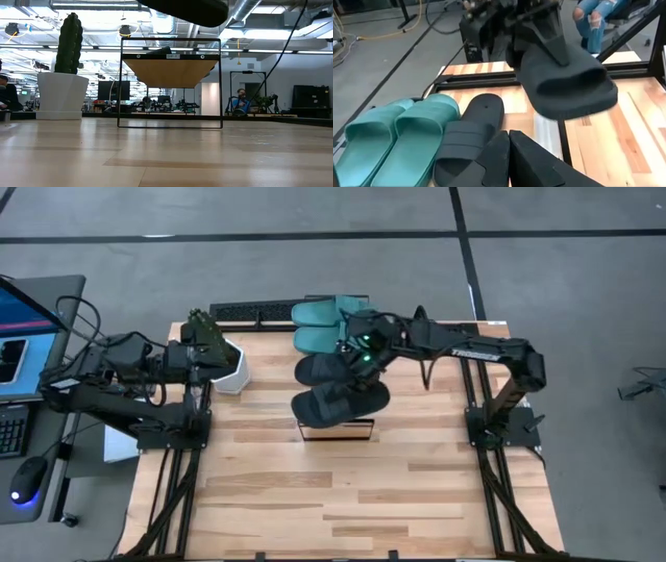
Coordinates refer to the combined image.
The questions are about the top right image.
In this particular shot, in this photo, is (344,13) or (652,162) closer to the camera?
(652,162)

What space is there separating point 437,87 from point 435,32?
3.214m

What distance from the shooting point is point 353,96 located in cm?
255.5

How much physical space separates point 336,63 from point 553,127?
3759 millimetres

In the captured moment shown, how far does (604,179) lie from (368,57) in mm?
3597

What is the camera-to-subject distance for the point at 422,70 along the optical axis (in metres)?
2.853

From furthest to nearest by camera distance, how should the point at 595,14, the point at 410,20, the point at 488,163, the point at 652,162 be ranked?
the point at 410,20 → the point at 595,14 → the point at 652,162 → the point at 488,163

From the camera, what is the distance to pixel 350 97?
2.534m

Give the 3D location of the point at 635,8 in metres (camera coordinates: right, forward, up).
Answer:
(1.270, 2.366, 0.803)

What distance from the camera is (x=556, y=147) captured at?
0.425m

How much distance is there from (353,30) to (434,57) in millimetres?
2491

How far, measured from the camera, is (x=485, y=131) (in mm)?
385

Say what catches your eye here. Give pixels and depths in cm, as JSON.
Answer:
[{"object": "table", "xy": [629, 126], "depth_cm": 64.6}]

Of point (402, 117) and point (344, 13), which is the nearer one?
point (402, 117)

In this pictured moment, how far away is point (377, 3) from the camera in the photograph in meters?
4.981

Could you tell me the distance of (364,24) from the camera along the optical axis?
4.764 m

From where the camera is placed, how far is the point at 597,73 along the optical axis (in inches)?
11.73

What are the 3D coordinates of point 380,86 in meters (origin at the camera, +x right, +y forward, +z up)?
(-1.317, 2.661, 0.076)
